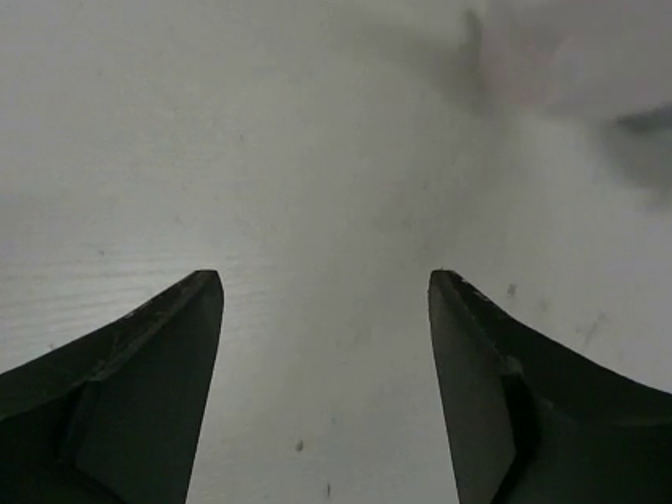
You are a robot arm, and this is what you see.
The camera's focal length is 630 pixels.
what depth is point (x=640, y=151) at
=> 605 millimetres or so.
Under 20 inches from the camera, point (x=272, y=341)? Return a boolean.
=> true
